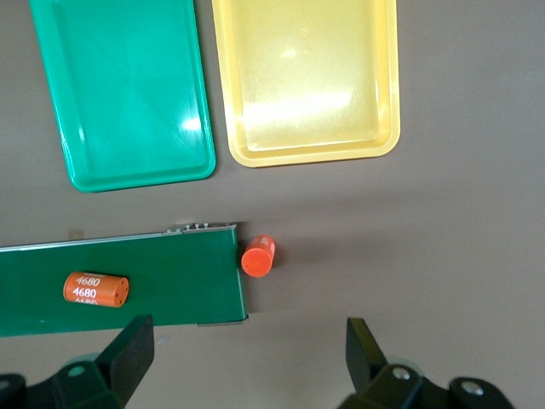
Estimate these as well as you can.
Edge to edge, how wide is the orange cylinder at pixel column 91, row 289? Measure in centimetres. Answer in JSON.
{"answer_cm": 4.7}
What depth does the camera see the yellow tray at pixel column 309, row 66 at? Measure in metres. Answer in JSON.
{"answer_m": 0.517}
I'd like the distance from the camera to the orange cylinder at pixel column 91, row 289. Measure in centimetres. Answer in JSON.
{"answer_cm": 50.2}
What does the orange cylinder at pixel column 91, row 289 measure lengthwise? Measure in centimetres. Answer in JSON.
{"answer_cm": 9.7}
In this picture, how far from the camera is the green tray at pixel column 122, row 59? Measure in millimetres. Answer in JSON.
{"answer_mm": 533}
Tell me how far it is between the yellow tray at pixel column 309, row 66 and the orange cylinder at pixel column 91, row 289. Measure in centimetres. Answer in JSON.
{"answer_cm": 48.4}
